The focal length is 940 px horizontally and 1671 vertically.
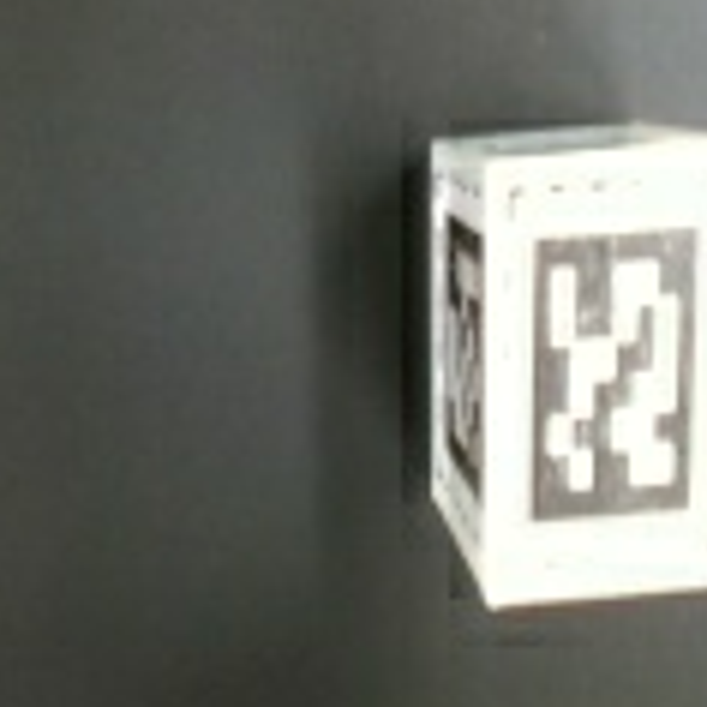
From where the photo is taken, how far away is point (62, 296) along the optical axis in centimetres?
13.6

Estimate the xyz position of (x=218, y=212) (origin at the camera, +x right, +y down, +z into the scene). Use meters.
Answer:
(-0.020, -0.012, 0.138)

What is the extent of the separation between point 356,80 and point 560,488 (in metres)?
0.046

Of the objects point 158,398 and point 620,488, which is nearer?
point 620,488

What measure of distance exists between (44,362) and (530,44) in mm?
76

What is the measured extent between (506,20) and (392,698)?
2.37 inches

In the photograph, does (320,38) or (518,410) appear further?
(320,38)

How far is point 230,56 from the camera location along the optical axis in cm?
13.7

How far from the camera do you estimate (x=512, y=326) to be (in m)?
0.116

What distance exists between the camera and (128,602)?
0.465ft

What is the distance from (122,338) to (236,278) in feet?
0.058

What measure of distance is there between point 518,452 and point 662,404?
1.8cm

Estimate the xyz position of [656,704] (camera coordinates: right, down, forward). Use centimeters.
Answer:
(4.8, 3.2, 15.6)

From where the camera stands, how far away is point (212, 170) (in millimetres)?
138

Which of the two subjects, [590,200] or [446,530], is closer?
[590,200]

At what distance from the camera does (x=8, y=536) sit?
0.138 meters

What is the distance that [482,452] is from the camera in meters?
0.120

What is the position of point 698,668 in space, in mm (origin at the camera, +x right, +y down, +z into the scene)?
(55, 28, 156)

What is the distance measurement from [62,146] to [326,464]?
4.7 centimetres

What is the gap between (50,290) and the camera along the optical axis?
13.6 centimetres

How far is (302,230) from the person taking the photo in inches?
5.52
